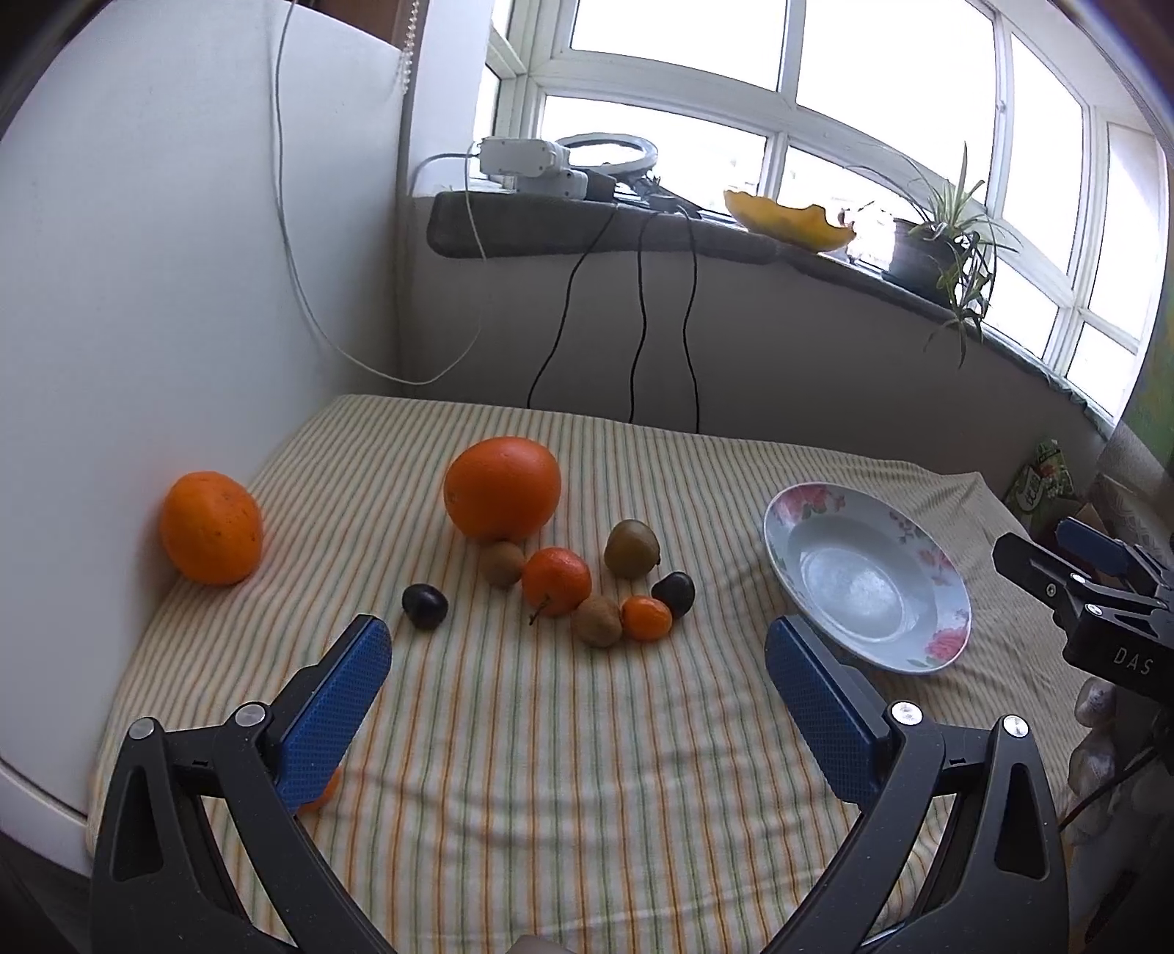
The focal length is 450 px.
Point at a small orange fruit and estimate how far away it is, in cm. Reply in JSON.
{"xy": [646, 617], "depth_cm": 22.6}
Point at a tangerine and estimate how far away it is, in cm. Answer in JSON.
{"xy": [556, 582], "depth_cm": 22.9}
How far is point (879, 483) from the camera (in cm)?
39.9
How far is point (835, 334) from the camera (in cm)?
51.0
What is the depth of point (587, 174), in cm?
46.2
